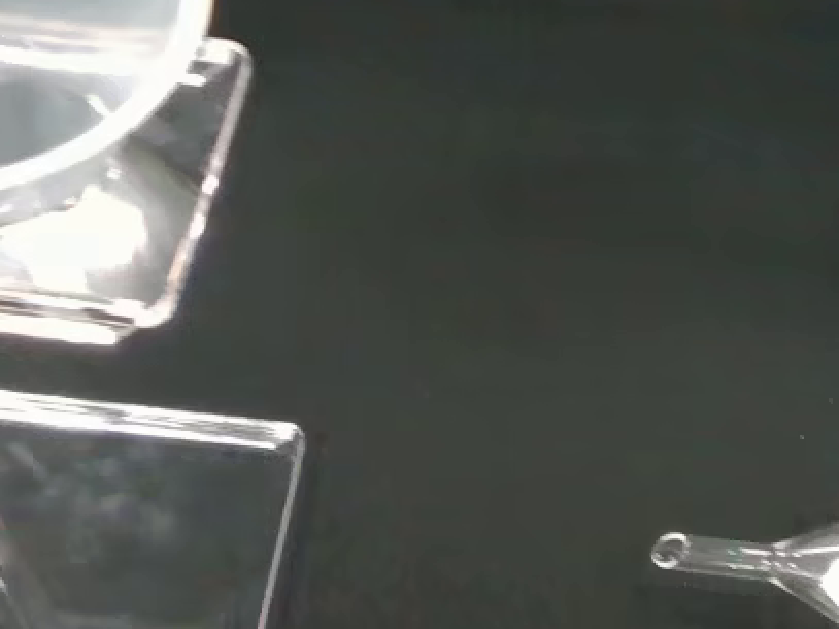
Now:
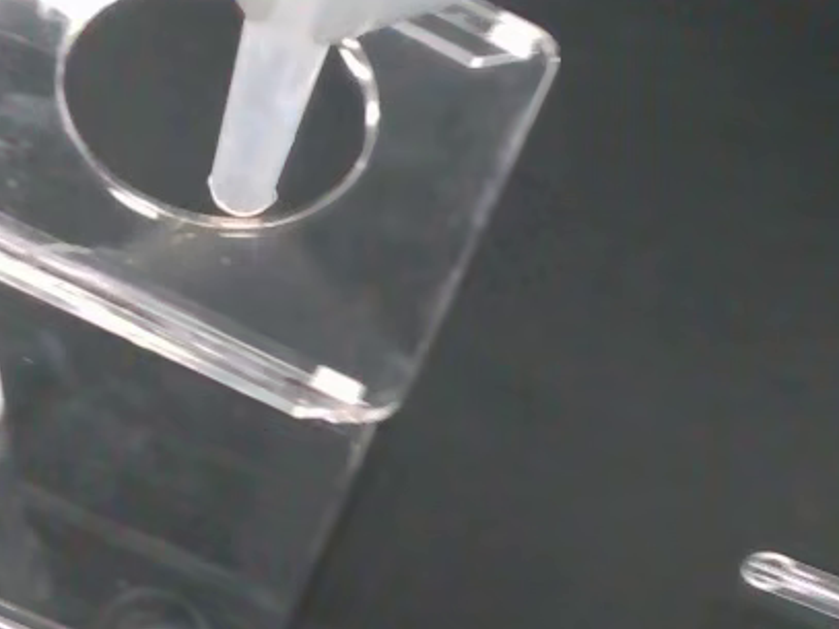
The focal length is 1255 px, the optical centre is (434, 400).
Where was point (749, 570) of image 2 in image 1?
[655, 553]
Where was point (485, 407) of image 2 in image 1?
[391, 468]
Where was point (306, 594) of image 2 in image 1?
out of view
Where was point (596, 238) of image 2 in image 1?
[469, 299]
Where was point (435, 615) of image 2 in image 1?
out of view
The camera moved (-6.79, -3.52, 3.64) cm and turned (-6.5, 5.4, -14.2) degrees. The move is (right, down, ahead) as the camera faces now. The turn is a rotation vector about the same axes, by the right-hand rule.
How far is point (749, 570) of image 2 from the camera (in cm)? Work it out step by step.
Match in image 1: (655, 553)
Lens distortion: small
With the camera's turn undone = (655, 553) rotated by (6.5, -5.4, 14.2) degrees = (508, 444)
Disparity in x = 508 - 749 = -241 px
Pixels from centre = 508 - 434 = 74 px
Depth = (focal length * move right - pixels from centre * move ahead) / disparity = (1255 * (-6.79) - 74 * 3.64) / (-241) = (-8521.45 - 269.36) / (-241) = -8790.81 / (-241) = 36.5 cm
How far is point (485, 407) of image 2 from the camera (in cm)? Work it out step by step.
Match in image 1: (391, 468)
Lens distortion: small
With the camera's turn undone = (391, 468) rotated by (6.5, -5.4, 14.2) degrees = (275, 299)
Disparity in x = 275 - 485 = -210 px
Pixels from centre = 275 - 434 = -159 px
Depth = (focal length * move right - pixels from centre * move ahead) / disparity = (1255 * (-6.79) - (-159) * 3.64) / (-210) = (-8521.45 - (-578.76)) / (-210) = -7942.69 / (-210) = 37.8 cm
